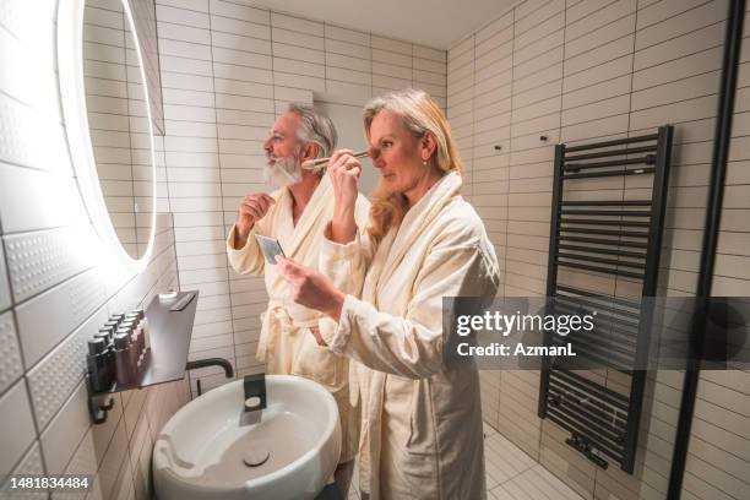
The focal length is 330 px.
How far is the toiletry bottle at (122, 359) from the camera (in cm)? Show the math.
Edge pixels: (121, 332), (126, 387)
Physical span ≈ 9.7 cm
Span in the image = sqrt((126 - 121)^2 + (387 - 332)^2) = 55 px
Depth = focal length * physical span / span in the image = 330 * 9.7 / 55 = 58.2 cm
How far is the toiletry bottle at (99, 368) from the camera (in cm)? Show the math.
Edge pixels: (95, 336), (100, 393)
Physical span ≈ 9.5 cm
Span in the image = sqrt((100 - 95)^2 + (393 - 336)^2) = 57 px
Depth = focal length * physical span / span in the image = 330 * 9.5 / 57 = 55.0 cm
